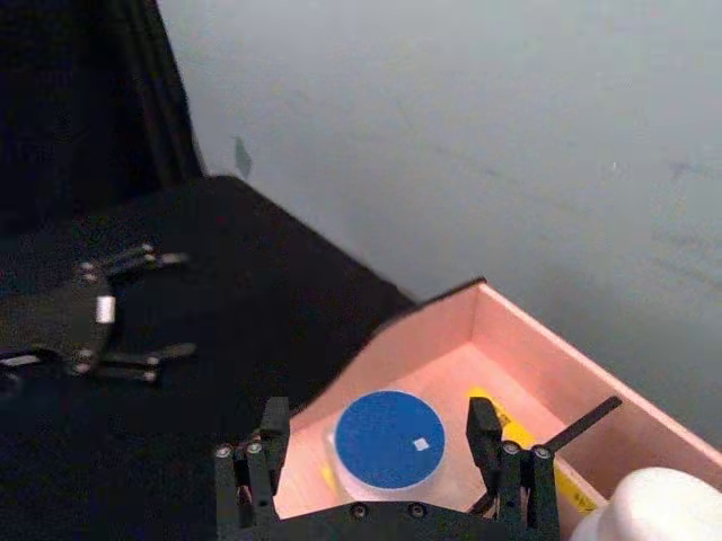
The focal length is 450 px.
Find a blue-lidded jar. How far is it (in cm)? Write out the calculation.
Location: (389, 440)
Edges: (334, 440), (445, 440)
Size in the image = 445 - 334 = 111 px
Physical size ≈ 5.1 cm
Depth = focal length * physical size / size in the image = 450 * 5.1 / 111 = 20.7 cm
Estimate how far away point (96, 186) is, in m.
0.796
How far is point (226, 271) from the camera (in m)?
0.562
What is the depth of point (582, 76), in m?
0.259
